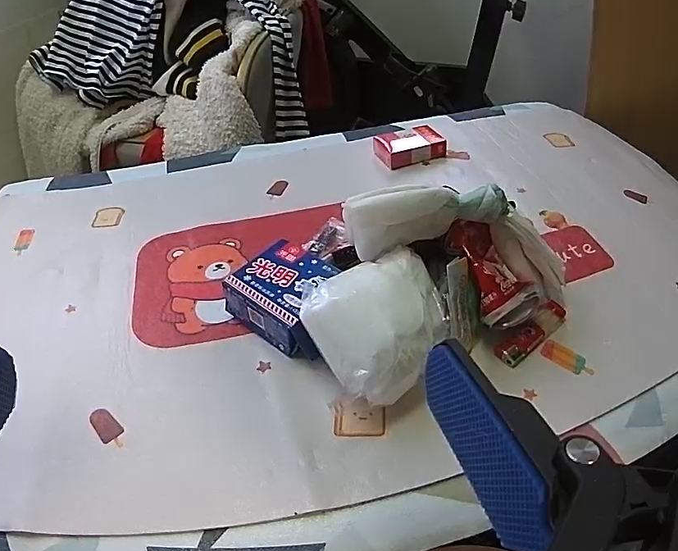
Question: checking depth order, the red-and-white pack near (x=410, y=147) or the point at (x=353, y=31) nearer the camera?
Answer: The red-and-white pack near (x=410, y=147)

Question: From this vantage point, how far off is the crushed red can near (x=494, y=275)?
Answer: 15.5 inches

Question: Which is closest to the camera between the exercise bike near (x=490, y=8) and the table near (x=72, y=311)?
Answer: The table

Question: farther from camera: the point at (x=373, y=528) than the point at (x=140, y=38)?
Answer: No

